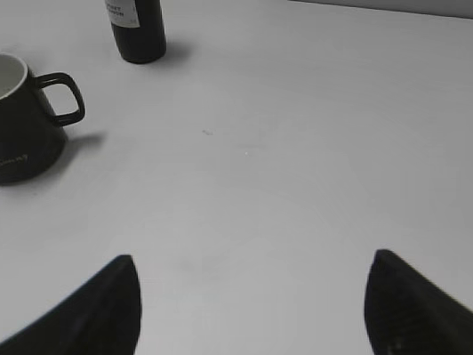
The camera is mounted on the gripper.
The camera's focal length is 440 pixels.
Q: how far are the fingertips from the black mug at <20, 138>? 33.5 cm.
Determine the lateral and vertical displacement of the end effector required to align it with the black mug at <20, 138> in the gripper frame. Left 19.6 cm; down 3.6 cm.
